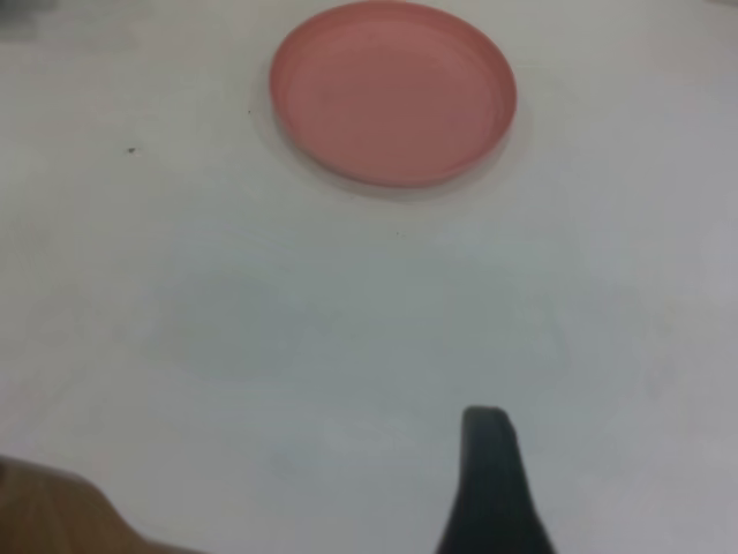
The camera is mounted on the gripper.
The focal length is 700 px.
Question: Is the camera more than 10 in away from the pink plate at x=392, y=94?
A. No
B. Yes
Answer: B. Yes

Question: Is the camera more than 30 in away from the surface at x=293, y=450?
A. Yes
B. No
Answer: B. No

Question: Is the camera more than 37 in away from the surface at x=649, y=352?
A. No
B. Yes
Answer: A. No

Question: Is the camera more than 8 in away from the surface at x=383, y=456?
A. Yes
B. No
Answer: A. Yes

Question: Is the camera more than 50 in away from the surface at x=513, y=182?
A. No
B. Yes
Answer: A. No

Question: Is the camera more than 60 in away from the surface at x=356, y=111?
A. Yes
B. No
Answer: B. No

